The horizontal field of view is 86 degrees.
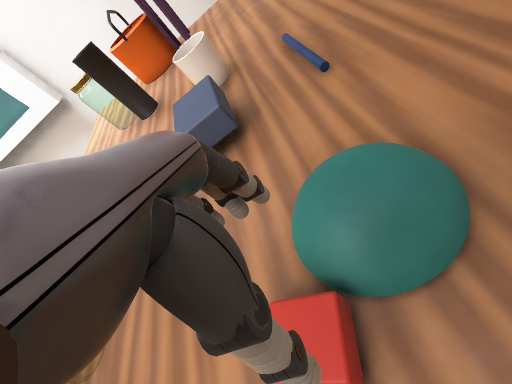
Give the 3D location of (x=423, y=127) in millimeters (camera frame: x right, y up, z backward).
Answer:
(168, 65, -273)

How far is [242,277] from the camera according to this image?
0.087 m

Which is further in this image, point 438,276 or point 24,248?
point 438,276

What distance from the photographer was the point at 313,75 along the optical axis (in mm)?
430

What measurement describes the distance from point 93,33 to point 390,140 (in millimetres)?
1622

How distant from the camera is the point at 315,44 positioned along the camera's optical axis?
0.476 metres

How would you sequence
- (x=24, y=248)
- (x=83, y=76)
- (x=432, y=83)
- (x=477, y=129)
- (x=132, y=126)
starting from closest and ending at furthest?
(x=24, y=248), (x=477, y=129), (x=432, y=83), (x=83, y=76), (x=132, y=126)

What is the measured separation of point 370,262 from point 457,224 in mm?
68

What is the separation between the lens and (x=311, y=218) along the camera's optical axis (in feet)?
0.785

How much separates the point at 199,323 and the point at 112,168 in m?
0.052

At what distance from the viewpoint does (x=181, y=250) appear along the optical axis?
0.242ft

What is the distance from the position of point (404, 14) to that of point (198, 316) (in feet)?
1.553

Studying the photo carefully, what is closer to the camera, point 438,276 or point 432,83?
point 438,276

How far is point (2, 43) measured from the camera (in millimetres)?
1303

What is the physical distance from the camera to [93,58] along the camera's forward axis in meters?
0.667

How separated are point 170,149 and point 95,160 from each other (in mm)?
30

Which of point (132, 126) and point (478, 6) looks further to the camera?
point (132, 126)

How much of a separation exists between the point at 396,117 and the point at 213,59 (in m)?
0.420

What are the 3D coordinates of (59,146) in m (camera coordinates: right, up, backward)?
(-1.222, 0.283, -1.693)

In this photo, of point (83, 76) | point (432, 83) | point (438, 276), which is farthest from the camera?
point (83, 76)

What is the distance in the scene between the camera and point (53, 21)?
1298 mm

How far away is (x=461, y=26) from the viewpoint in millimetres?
314

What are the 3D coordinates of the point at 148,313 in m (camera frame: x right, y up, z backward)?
(-0.141, -0.159, -0.357)
